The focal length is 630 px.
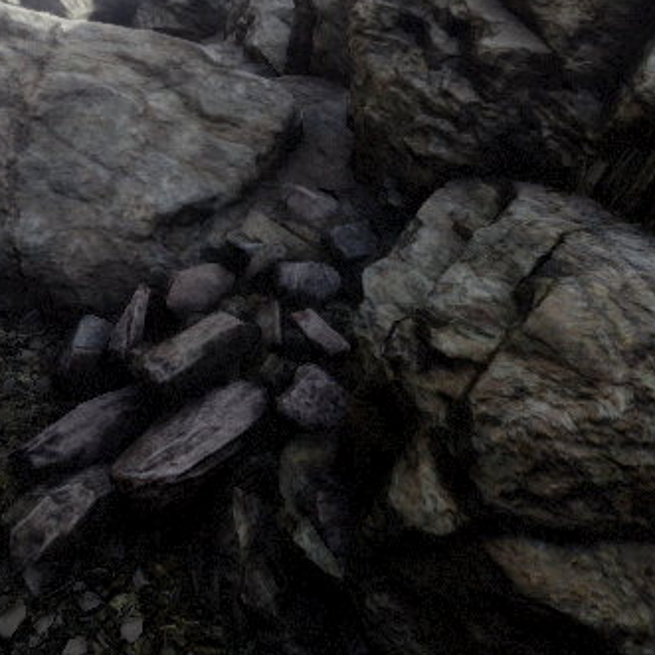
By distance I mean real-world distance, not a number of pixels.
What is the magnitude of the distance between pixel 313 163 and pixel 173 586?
5.38 m

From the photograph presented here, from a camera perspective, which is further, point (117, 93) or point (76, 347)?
point (117, 93)

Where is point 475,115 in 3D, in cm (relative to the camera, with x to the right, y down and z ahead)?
(141, -204, 594)

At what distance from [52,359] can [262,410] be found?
2.62m

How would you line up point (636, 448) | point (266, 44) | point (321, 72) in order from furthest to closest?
1. point (266, 44)
2. point (321, 72)
3. point (636, 448)

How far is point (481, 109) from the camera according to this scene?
232 inches

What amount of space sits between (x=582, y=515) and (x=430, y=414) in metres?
0.97

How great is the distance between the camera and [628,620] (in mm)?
3362

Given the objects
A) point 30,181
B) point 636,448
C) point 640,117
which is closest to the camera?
point 636,448

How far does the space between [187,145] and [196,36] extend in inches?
395

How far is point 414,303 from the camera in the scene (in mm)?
4570

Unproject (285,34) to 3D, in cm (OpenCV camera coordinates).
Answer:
(-76, -537, 1123)

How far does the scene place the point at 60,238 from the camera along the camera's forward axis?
6962mm

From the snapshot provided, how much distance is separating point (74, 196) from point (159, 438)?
3.57 metres

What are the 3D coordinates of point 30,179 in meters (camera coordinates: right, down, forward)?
(-3.39, -1.72, 7.13)

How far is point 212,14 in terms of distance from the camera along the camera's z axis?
15609 mm

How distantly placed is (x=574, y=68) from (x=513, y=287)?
2.60 metres

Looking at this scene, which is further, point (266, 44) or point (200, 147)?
point (266, 44)

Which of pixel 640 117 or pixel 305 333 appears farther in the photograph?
pixel 305 333

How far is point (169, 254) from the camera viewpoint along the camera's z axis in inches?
280

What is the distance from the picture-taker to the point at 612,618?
3.36m

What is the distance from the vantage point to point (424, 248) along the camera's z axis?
5.14 metres

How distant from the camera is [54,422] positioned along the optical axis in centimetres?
581
